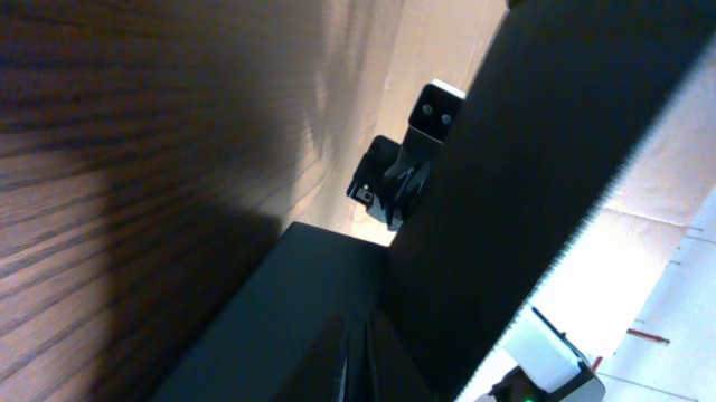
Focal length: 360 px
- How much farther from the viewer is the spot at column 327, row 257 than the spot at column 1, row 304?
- 17.3 cm
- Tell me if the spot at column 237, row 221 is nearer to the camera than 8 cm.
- no
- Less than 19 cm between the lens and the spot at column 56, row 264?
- yes
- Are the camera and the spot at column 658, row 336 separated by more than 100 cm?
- yes
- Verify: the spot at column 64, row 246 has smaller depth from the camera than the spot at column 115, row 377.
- yes
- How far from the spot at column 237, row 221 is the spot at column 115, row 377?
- 9.0 cm
